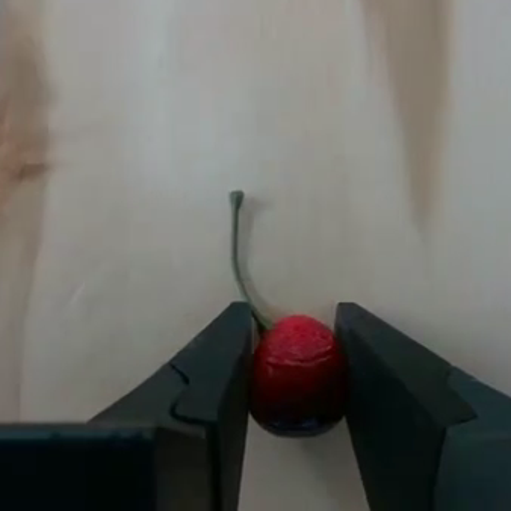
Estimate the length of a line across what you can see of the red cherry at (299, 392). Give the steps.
Actual size ≈ 2.4 cm
Edge pixels: (299, 315), (299, 436)
Apparent size = 436 - 315 = 121 px
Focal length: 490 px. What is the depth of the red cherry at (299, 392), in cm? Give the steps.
Depth = focal length · actual size / apparent size = 490 · 2.4 / 121 = 9.7 cm
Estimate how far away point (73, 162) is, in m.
0.117
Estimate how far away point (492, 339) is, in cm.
11.5
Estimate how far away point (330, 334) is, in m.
0.101
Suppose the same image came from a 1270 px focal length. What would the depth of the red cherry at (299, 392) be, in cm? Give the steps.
Depth = focal length · actual size / apparent size = 1270 · 2.4 / 121 = 25.2 cm
